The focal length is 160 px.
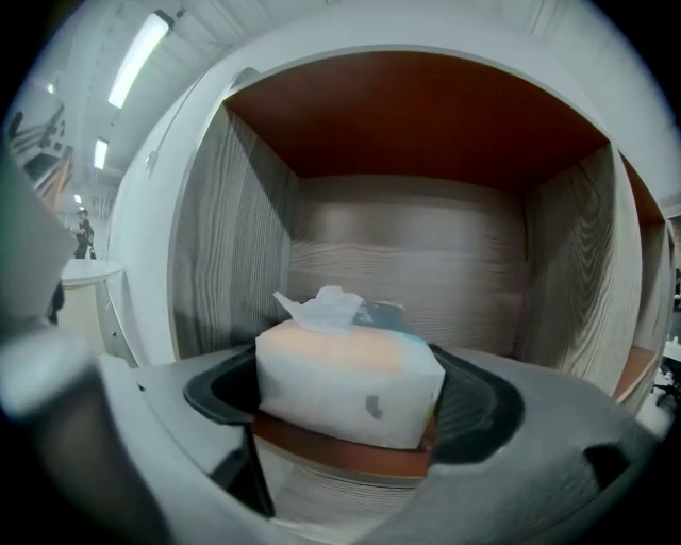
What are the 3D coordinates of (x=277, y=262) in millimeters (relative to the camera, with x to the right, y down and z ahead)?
(-74, -8, 178)

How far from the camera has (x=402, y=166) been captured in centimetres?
15.5

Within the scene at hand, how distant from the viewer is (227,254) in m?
0.113

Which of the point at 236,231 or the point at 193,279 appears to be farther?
the point at 236,231

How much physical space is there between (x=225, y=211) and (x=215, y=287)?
6.0cm

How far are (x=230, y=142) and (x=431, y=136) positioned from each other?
166 millimetres

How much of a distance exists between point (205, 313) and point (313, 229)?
140 millimetres

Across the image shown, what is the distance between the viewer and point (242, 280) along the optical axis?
13.2 cm

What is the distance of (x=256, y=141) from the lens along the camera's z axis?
0.371 ft

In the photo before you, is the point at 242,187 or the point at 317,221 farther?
the point at 317,221

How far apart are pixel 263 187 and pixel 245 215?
1.40 inches

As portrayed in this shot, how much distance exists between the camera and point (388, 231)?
169 mm

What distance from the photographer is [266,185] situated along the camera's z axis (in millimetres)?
140

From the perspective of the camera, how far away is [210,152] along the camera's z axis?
78mm

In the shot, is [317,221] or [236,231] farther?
[317,221]

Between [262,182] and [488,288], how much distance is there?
0.262 meters

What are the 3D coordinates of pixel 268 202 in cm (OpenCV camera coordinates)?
(-7.4, -6.8, 14.9)

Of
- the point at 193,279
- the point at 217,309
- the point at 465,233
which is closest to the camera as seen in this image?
the point at 193,279

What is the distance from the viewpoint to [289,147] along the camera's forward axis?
0.137m

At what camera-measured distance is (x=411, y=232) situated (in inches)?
6.43

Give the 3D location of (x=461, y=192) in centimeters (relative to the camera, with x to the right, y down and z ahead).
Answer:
(13.7, -8.9, 14.8)

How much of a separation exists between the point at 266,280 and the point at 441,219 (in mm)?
201

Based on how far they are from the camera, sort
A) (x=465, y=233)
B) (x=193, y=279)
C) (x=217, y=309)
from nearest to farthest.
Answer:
(x=193, y=279)
(x=217, y=309)
(x=465, y=233)
